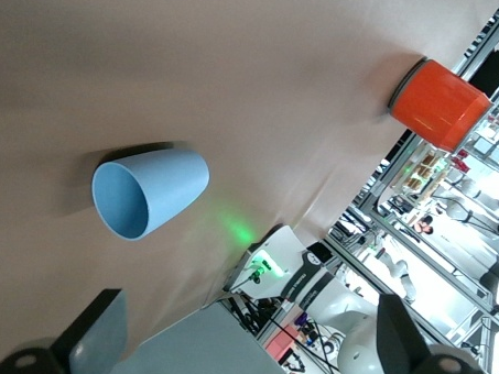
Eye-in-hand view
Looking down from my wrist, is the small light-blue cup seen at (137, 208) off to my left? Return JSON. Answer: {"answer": true}
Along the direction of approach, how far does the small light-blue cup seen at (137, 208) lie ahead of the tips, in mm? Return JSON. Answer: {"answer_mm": 294}
